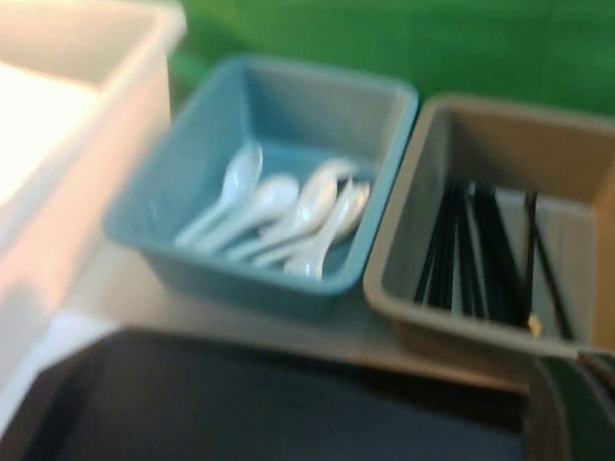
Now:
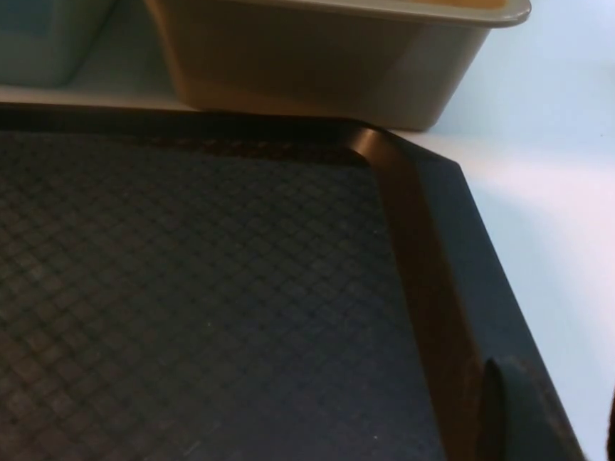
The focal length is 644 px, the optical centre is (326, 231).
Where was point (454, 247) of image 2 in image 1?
out of view
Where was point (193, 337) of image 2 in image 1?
out of view
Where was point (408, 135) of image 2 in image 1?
hidden
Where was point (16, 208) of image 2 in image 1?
[292, 447]
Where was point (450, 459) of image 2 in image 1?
out of view
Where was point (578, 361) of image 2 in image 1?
out of view
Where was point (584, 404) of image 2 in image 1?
out of view
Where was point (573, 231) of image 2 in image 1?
out of view
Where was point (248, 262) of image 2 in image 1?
out of view
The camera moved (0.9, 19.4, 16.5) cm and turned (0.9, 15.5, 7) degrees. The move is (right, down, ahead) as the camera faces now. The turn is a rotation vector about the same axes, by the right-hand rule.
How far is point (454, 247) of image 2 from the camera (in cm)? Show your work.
Match in image 1: out of view, so can't triangulate
Depth ≈ 29.7 cm
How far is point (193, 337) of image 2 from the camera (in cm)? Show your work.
Match in image 1: out of view, so can't triangulate
Depth ≈ 26.3 cm
